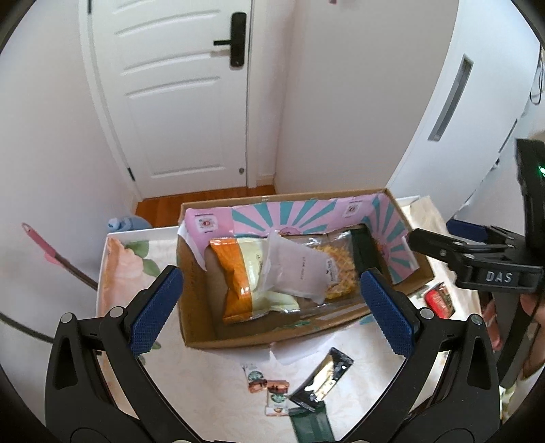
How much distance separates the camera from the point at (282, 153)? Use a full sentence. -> The camera depth at the point at (282, 153) is 45.9 in.
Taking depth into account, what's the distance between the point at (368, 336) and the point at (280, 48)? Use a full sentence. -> The real-world distance between the point at (368, 336) and the point at (280, 48) is approximately 41.9 in.
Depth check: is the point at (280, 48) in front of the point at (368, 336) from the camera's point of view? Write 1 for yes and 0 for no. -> 0
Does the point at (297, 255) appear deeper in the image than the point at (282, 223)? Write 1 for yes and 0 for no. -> 0
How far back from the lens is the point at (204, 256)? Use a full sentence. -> The distance between the camera and the point at (204, 256) comes out to 12.1 in.
